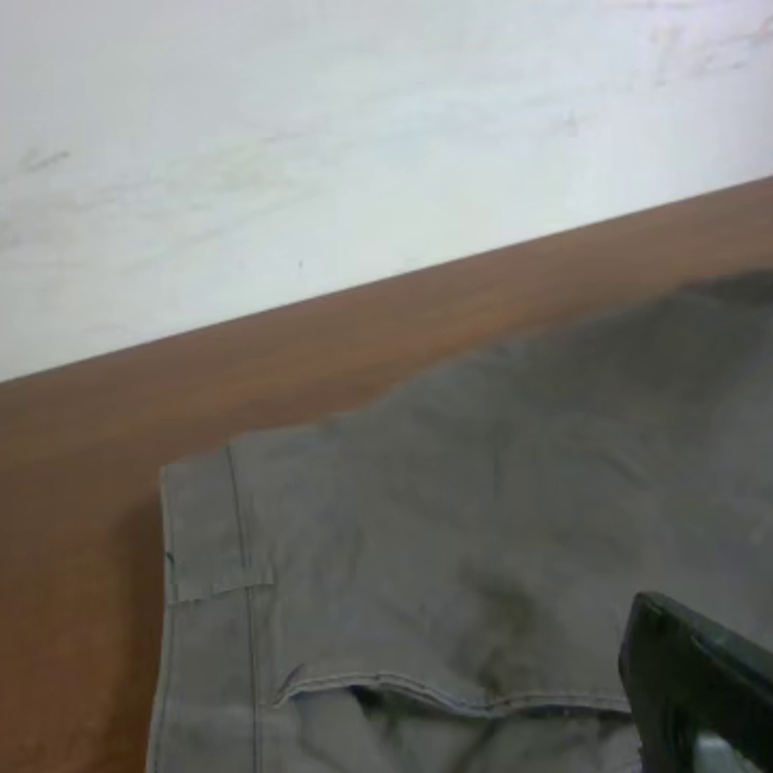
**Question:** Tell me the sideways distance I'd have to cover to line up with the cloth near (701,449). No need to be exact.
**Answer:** 19 centimetres right.

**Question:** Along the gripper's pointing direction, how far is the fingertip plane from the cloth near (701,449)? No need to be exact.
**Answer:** About 21 centimetres.

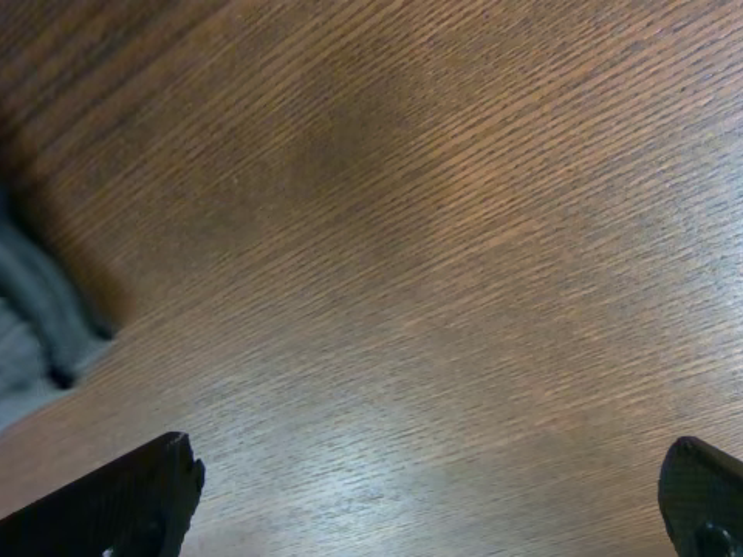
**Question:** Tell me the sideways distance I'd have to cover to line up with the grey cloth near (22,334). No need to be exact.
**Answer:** 17 centimetres left.

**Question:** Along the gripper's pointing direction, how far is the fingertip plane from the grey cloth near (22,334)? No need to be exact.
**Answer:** About 11 centimetres.

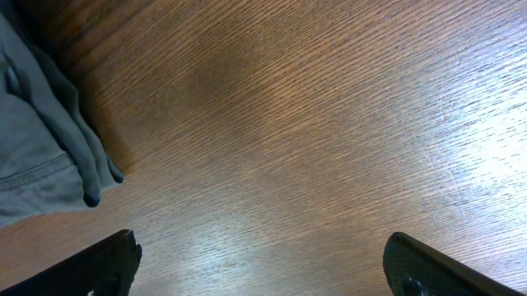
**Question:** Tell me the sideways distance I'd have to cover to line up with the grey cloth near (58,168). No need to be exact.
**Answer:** 15 centimetres left.

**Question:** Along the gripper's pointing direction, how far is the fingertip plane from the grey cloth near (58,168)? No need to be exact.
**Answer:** About 10 centimetres.

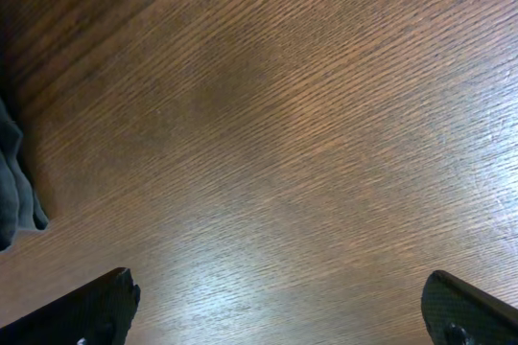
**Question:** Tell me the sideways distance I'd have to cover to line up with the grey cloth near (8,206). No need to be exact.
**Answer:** 19 centimetres left.

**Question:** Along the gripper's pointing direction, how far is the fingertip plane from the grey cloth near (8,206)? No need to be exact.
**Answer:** About 12 centimetres.

